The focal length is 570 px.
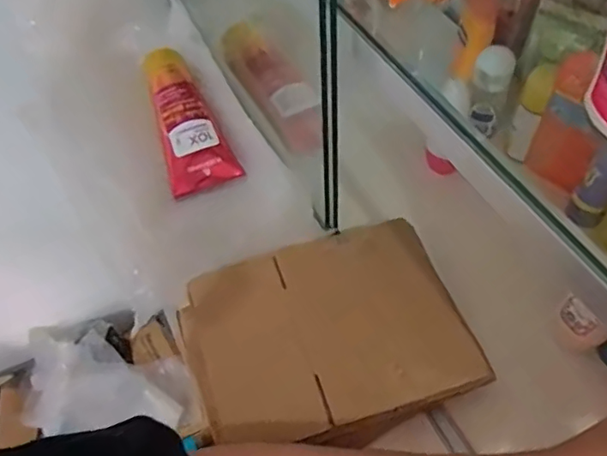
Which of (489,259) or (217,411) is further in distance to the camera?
(489,259)

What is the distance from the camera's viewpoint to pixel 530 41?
1.911 ft

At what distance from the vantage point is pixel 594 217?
0.536m

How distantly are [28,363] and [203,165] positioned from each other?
40.74 inches

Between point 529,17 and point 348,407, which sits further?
point 529,17

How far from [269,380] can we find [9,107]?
833 mm

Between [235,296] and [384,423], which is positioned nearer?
[384,423]

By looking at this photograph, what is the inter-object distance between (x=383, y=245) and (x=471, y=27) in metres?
0.257

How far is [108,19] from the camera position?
79.2cm

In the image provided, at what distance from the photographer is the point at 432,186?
0.596m

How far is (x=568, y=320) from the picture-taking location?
44.8 cm

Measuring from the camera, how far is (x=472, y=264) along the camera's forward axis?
1.796ft

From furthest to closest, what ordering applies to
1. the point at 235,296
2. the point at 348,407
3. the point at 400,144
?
the point at 400,144, the point at 235,296, the point at 348,407

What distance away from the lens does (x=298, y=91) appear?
2.043 ft

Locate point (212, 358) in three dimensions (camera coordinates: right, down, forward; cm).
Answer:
(-7.2, 10.3, 44.6)

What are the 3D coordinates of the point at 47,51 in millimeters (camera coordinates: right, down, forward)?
(-391, -269, 864)

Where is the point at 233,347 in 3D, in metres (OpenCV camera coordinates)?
(-0.055, 0.094, 0.447)

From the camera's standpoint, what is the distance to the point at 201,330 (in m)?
0.463

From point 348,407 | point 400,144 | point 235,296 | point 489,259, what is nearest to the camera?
point 348,407

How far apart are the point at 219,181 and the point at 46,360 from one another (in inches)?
40.83

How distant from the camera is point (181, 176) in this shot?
58.5 centimetres

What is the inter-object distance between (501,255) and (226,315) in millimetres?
267

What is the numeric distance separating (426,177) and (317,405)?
11.27 inches
